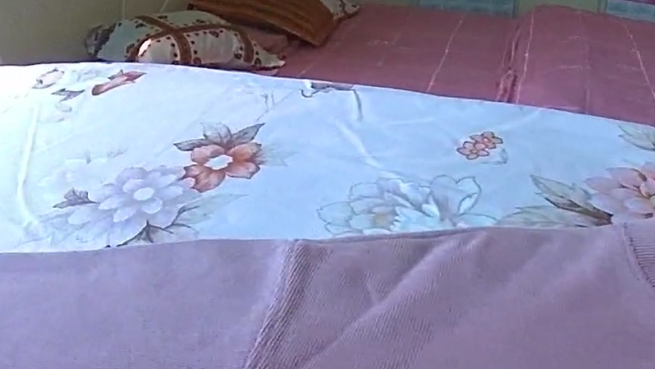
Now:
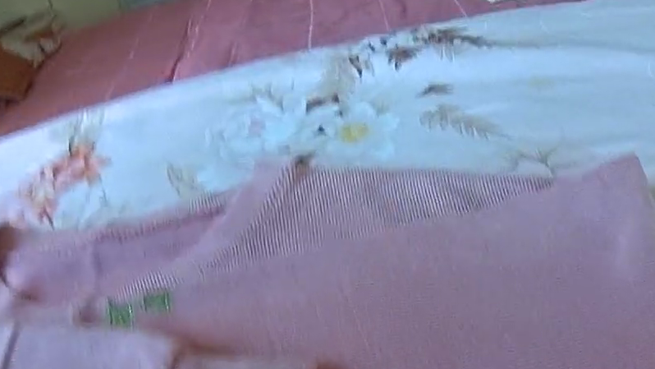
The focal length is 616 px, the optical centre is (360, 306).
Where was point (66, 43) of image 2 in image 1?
[364, 10]
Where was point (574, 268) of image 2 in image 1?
out of view
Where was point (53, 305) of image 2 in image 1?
out of view
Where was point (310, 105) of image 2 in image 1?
out of view
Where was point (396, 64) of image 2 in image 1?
out of view
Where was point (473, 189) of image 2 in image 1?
out of view
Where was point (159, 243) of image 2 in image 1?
out of view
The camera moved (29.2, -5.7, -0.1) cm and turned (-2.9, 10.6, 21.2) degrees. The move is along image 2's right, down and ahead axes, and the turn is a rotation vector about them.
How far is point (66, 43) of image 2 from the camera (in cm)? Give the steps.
Match in image 1: (364, 10)
Lens distortion: too large to triangulate
Depth ≈ 171.1 cm
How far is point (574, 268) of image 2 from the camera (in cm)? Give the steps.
Match in image 1: out of view, so can't triangulate
Depth ≈ 22.5 cm
